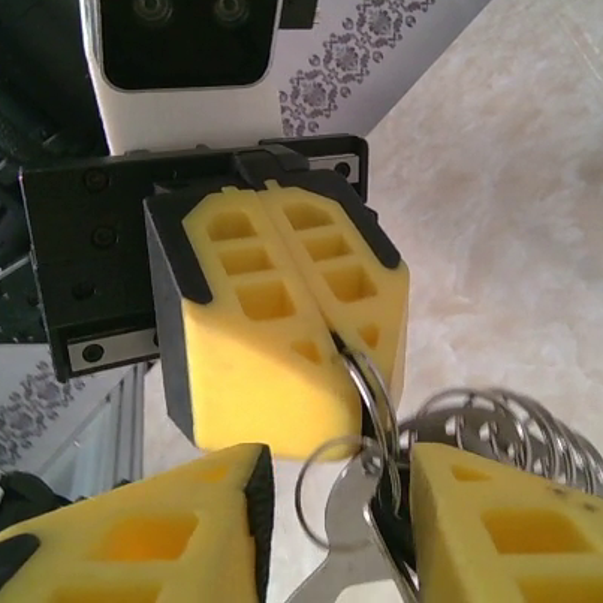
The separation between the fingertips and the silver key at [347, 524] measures 20 mm.
